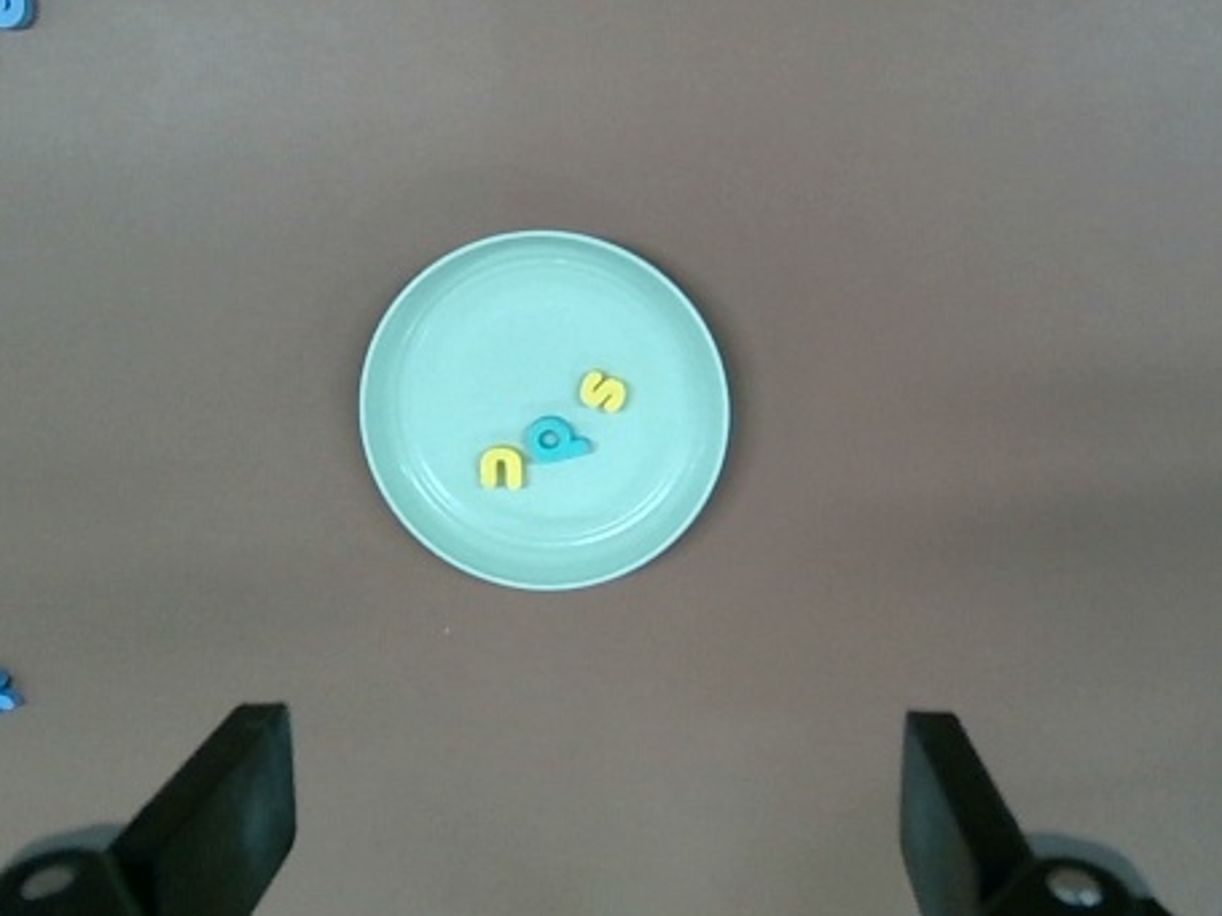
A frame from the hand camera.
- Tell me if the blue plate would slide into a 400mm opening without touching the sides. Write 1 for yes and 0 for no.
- 1
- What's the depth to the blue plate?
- approx. 574mm
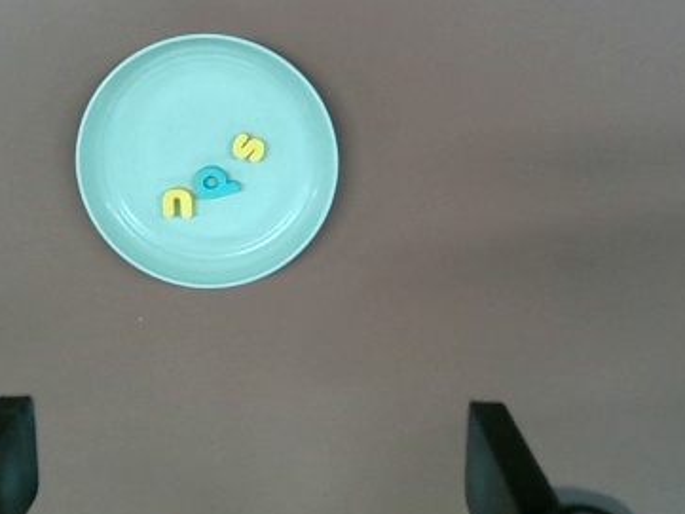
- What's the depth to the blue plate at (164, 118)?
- approx. 572mm
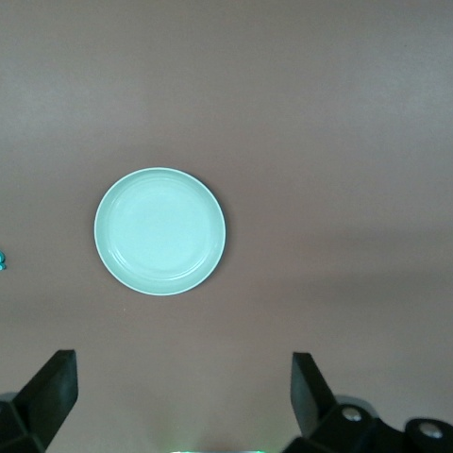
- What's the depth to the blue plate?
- approx. 574mm
